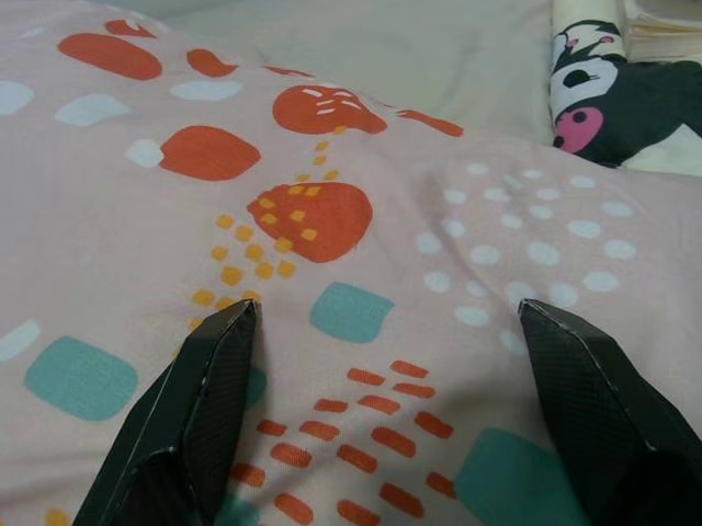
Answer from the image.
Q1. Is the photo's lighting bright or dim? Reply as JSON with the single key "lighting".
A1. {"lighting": "dim"}

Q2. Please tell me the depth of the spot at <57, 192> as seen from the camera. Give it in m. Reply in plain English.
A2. 0.123 metres from the camera.

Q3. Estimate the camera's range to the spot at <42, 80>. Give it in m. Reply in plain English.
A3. 0.151 metres.

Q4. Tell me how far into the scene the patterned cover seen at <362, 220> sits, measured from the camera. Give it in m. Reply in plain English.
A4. It's 0.127 metres away.

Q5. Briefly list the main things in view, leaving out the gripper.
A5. Patterned fabric, pale sheet, item with cartoon character

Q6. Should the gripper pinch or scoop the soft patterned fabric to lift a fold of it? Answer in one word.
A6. Pinch

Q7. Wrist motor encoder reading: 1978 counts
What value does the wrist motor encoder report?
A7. The wrist motor encoder reports 1978 counts.

